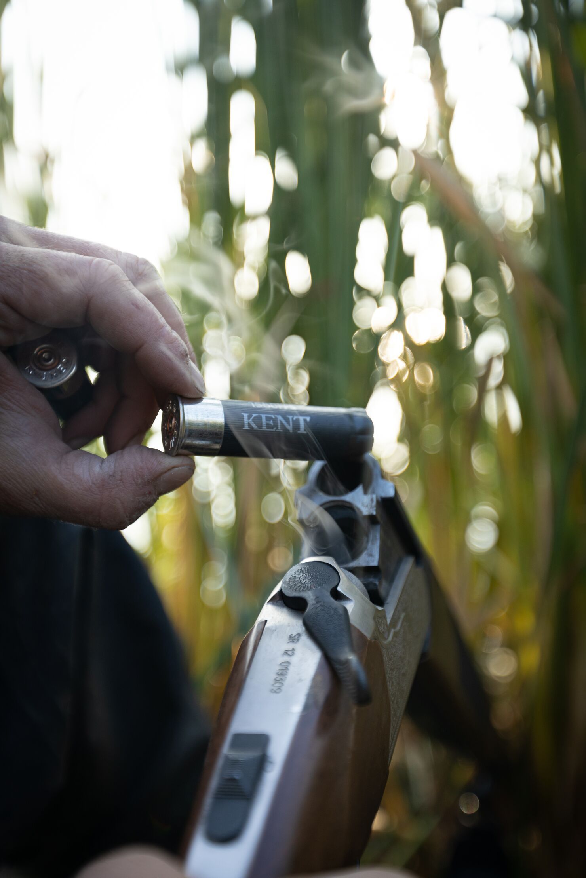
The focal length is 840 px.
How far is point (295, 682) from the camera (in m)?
0.21
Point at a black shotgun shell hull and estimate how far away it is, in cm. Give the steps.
Location: (263, 429)
Edge pixels: (162, 426), (371, 435)
Size in pixels = √((371 - 162)² + (435 - 426)²) = 209 px
Real size ≈ 6.5 cm
Distance from the camera = focal length × real size / size in pixels = 840 × 6.5 / 209 = 26.1 cm
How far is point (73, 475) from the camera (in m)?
0.28
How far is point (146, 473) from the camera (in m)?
0.27
